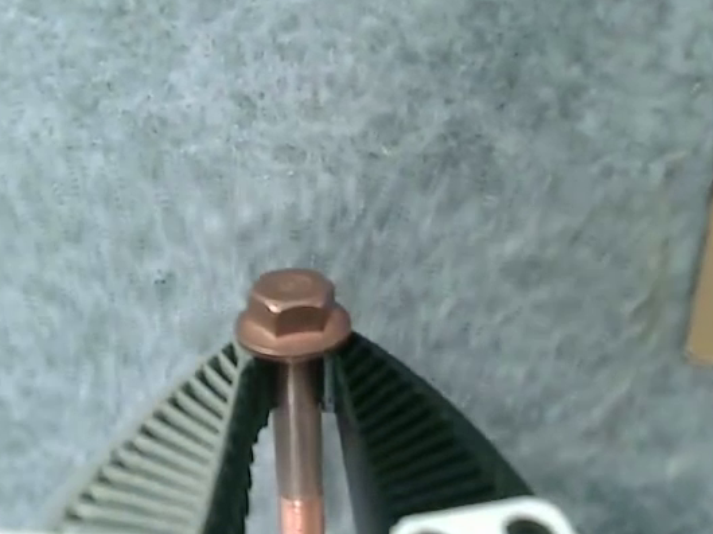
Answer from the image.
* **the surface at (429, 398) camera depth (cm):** 10.0
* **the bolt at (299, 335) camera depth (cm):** 10.7
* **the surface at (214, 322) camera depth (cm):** 13.3
